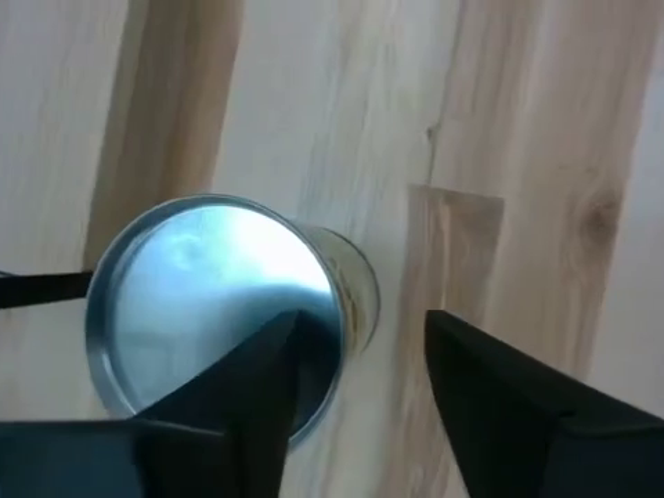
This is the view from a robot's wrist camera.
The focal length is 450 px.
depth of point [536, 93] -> 17.3 centimeters
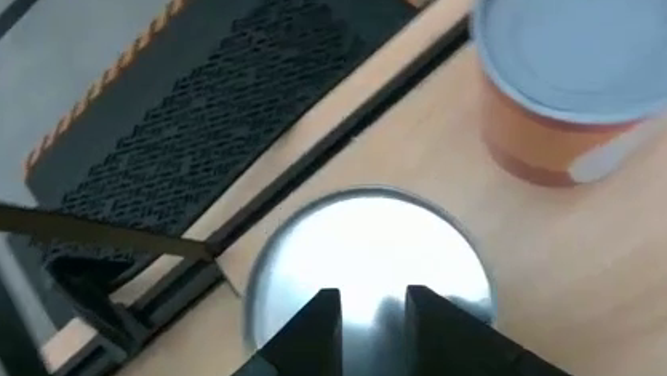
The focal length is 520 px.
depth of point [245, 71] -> 61.7 centimeters
